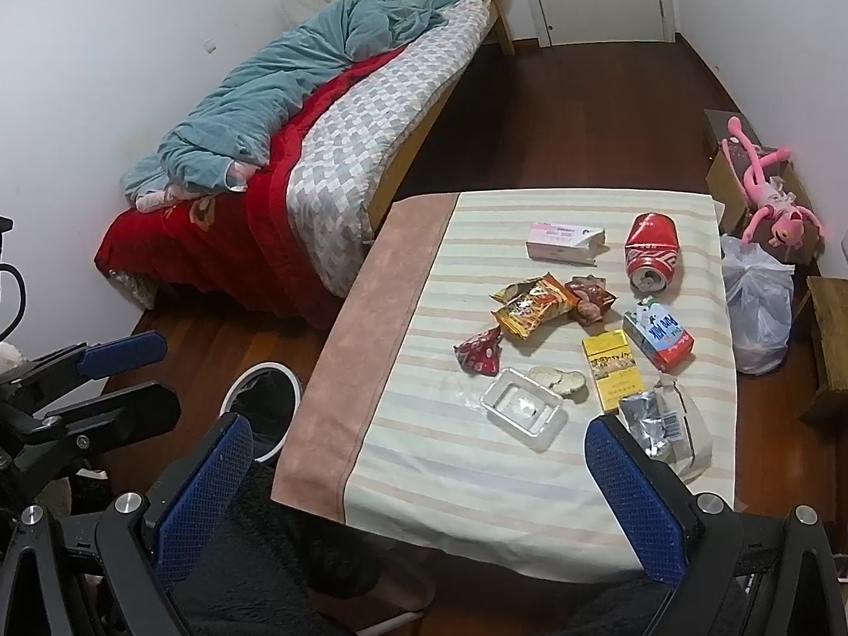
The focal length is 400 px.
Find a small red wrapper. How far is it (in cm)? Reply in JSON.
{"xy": [478, 352], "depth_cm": 51.3}
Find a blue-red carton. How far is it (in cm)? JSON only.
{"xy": [660, 333], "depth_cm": 41.7}
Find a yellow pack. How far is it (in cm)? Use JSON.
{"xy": [613, 369], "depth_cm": 43.6}
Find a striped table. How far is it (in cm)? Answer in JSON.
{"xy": [422, 446], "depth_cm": 48.3}
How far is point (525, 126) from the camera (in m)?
1.652
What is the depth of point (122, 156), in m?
1.559
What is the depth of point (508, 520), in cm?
38.9
